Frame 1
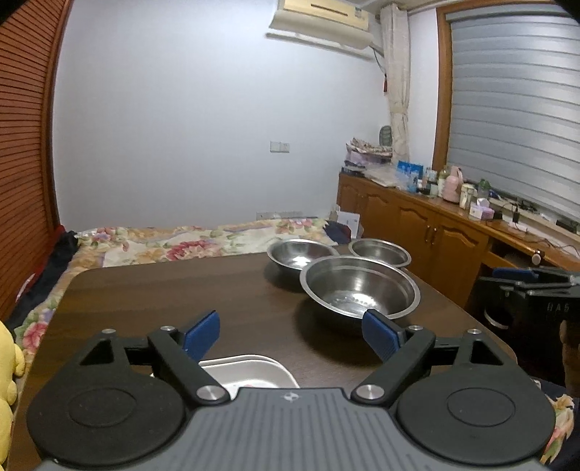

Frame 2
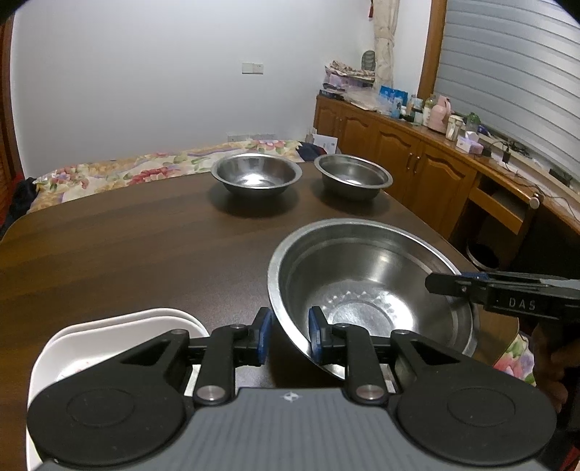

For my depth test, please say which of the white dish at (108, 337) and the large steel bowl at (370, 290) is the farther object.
large steel bowl
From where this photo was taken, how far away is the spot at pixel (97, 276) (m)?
0.24
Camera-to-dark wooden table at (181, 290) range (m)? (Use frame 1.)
0.43
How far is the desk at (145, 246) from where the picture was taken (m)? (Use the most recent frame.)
0.29
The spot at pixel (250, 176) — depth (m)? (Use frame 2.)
0.44
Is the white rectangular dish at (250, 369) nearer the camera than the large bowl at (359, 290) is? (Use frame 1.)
yep
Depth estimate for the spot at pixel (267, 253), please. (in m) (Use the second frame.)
0.30
